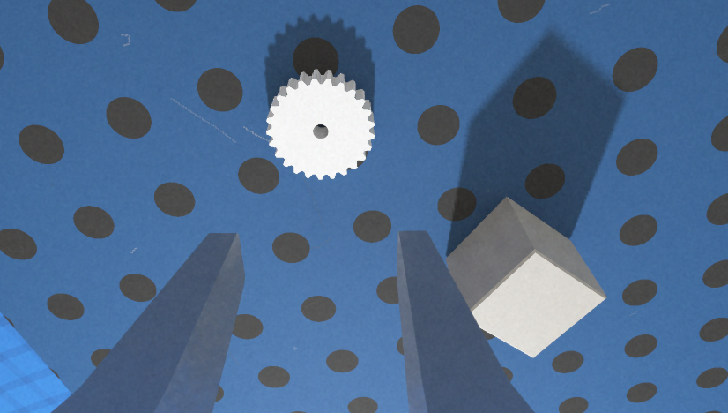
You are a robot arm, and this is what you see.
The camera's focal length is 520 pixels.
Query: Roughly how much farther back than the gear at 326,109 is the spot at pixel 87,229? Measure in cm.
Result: 3.8 cm
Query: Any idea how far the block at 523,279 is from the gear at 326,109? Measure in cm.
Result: 10.0 cm
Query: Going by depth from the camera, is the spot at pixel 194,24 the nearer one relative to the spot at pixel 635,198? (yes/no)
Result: yes
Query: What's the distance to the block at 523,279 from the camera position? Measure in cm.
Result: 20.2 cm
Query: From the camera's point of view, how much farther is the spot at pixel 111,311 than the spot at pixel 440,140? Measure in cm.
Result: 4.2 cm
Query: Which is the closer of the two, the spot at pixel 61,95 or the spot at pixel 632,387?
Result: the spot at pixel 61,95
